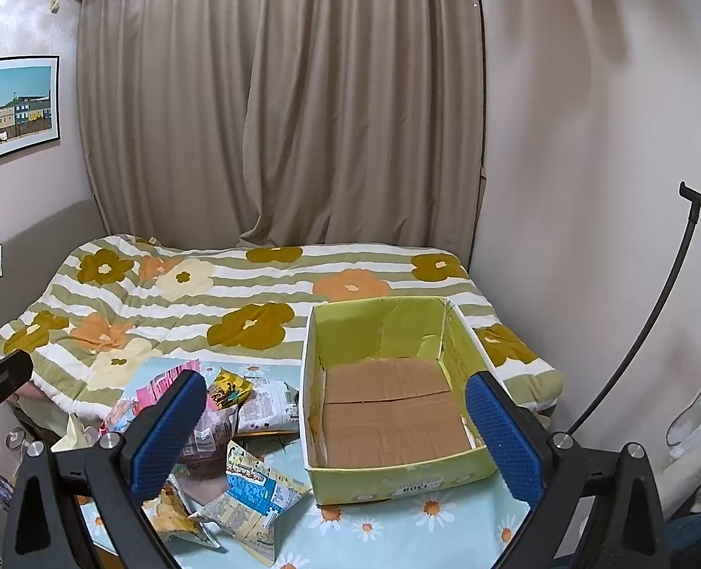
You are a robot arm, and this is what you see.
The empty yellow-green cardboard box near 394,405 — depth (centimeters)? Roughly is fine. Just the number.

44

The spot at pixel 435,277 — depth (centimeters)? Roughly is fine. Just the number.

120

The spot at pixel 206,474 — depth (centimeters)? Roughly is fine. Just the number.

31

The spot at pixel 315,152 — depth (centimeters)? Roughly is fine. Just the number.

137

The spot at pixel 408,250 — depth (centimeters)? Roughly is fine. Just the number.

140

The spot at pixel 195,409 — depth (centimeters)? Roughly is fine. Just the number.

10

